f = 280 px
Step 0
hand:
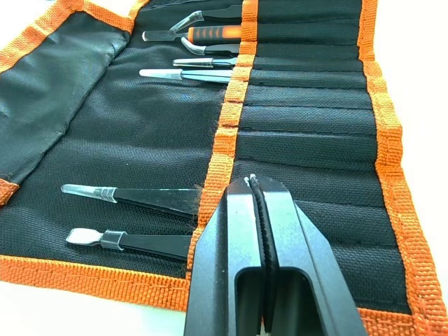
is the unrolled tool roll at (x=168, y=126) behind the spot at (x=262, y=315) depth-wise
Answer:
Yes.
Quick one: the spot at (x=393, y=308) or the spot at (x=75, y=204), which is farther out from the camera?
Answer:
spot at (x=75, y=204)
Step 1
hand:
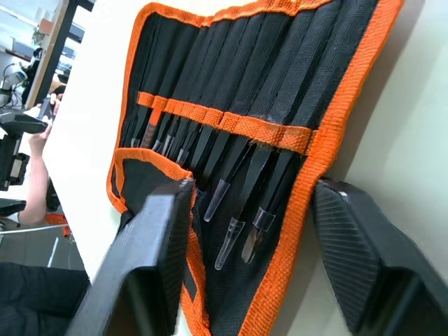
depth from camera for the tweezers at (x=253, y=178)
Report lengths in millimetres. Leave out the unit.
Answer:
105
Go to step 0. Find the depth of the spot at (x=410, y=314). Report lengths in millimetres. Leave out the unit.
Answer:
80
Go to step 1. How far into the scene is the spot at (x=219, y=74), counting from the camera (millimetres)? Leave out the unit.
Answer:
136
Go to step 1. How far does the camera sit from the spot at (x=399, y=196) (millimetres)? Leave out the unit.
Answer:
84
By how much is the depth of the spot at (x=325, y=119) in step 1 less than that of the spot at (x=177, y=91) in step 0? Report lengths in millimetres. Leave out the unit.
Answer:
60
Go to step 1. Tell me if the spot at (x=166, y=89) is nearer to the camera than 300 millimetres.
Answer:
Yes.
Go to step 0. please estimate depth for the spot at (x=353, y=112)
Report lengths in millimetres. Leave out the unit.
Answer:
122
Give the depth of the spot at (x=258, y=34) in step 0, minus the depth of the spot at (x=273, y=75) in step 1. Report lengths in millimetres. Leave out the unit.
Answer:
55
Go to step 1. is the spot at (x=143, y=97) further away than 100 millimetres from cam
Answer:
Yes.
